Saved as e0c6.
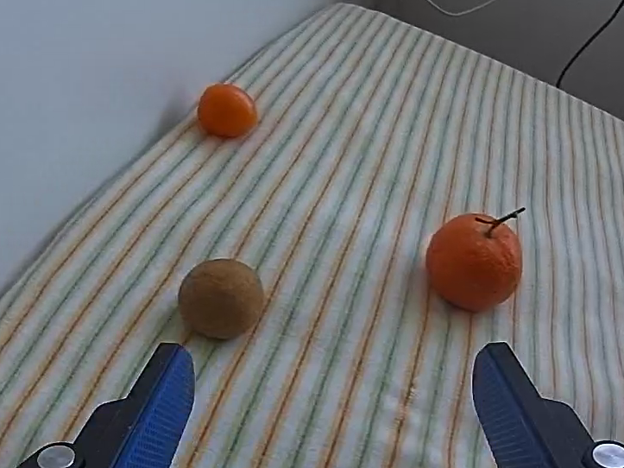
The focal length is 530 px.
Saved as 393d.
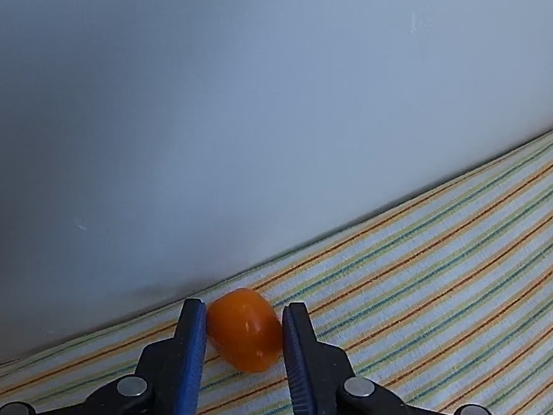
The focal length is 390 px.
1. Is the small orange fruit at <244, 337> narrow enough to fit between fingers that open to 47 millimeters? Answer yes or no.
yes
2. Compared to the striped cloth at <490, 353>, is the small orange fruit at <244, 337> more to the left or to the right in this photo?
left
